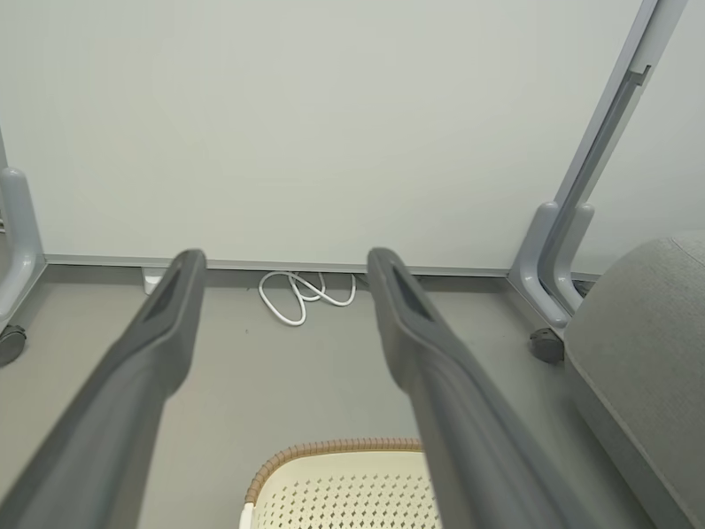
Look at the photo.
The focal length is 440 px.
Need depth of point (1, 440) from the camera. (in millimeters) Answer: 524 mm
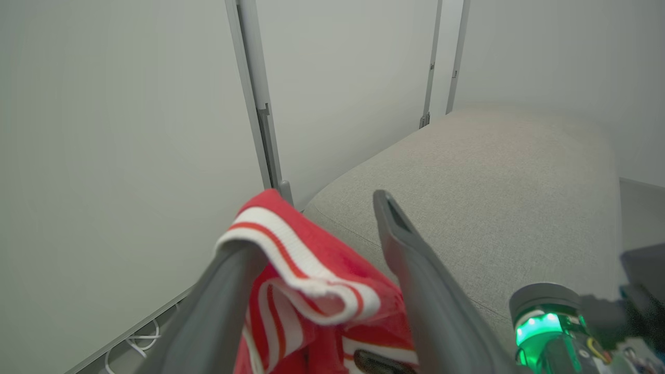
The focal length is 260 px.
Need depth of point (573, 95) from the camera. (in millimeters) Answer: 1041 mm
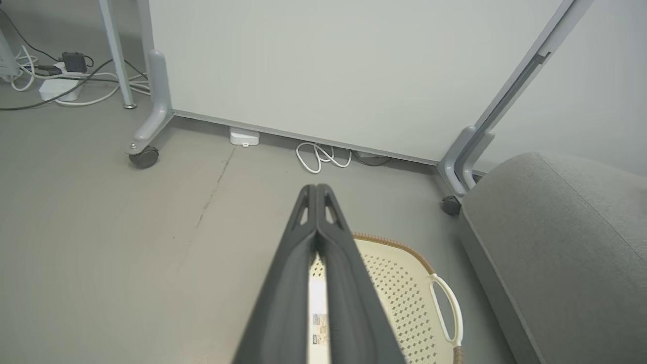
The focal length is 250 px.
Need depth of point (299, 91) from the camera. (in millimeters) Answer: 709 mm
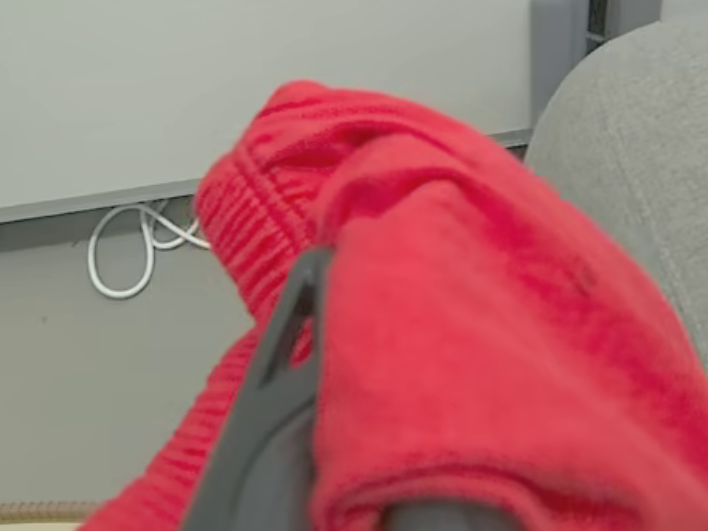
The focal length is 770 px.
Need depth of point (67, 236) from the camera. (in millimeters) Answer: 914 mm
